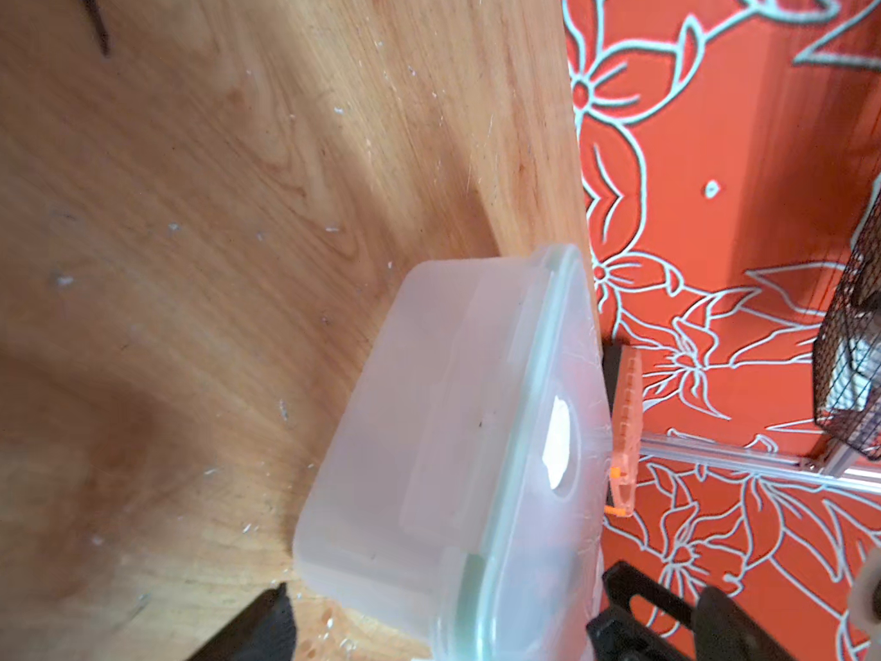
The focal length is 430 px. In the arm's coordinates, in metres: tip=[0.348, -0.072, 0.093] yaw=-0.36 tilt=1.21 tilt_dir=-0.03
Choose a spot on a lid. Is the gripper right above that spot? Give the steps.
Lid: pixel (508, 635)
Where the gripper would land: (240, 536)
Gap right in the image ≈ 0.019 m
Gap up in the image ≈ -0.021 m
Image right, in the arm's axes = (cos(yaw), sin(yaw)) = (cos(-0.36), sin(-0.36)) = (0.936, -0.352)
Image up, in the arm's axes = (-sin(yaw), cos(yaw)) = (0.352, 0.936)
Move = gap right × image right + gap up × image up = 0.019 × (0.936, -0.352) + (-0.021) × (0.352, 0.936) = (0.010, -0.026) m
New position = tip + move = (0.348, -0.072) + (0.010, -0.026) = (0.358, -0.098) m
Distance to move = √(0.010² + (-0.026)²) = 0.028 m
Lined up (within 0.02 m)? 0.028 ≥ 0.02, so no
